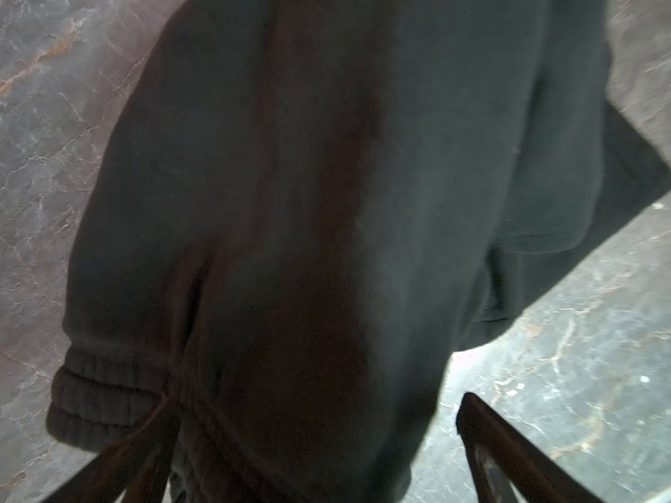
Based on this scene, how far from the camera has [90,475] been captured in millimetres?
61

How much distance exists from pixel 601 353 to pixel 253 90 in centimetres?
29.7

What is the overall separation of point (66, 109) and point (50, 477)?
0.228 meters

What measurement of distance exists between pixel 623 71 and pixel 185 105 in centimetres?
31.8

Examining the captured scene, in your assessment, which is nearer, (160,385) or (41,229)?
(160,385)

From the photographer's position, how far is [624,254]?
0.233 m

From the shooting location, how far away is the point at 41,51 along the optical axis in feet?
0.574

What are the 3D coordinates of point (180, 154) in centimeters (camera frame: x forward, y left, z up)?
(12.2, 6.9, 4.0)

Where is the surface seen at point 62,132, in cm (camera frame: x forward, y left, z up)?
(17.7, 18.2, 7.4)

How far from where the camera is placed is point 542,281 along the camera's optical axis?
213 mm

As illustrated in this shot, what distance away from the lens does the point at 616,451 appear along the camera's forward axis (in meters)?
0.231

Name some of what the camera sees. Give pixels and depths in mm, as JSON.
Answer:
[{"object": "ribbed waistband", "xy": [102, 405], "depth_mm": 115}]

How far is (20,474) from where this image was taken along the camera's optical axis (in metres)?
0.172

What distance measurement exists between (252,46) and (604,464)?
0.353 m

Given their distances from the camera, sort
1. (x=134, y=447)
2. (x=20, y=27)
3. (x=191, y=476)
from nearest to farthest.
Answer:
(x=134, y=447)
(x=191, y=476)
(x=20, y=27)

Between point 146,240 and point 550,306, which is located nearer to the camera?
point 146,240

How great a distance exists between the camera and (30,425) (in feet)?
0.568

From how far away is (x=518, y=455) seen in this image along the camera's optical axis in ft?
0.232
